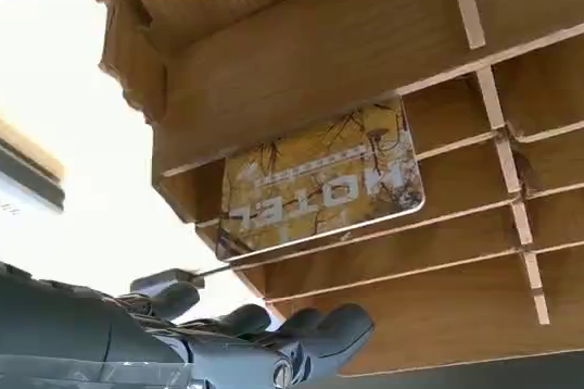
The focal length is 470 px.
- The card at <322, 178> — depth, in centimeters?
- 12.1cm
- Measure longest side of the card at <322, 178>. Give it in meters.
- 0.053m
